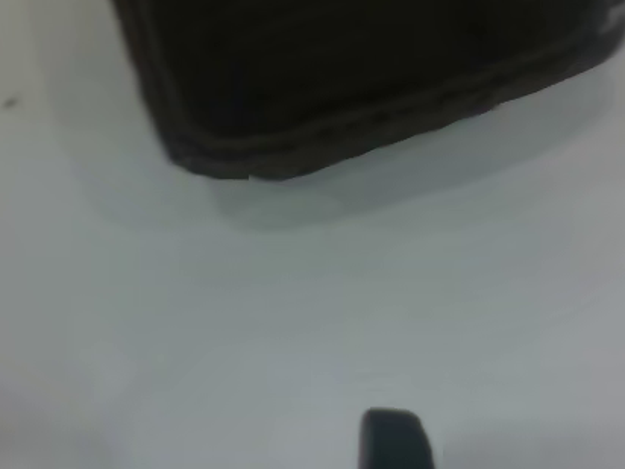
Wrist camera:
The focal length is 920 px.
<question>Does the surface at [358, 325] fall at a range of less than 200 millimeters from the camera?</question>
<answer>No.</answer>
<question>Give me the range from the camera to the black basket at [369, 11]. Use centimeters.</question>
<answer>49.5 centimeters.</answer>
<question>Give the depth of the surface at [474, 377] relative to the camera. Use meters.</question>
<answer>0.463 meters.</answer>
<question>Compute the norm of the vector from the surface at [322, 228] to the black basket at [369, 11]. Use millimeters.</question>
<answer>118 millimeters.</answer>
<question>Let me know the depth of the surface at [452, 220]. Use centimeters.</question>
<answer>48.5 centimeters.</answer>
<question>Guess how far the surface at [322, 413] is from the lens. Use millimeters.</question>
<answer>465 millimeters.</answer>
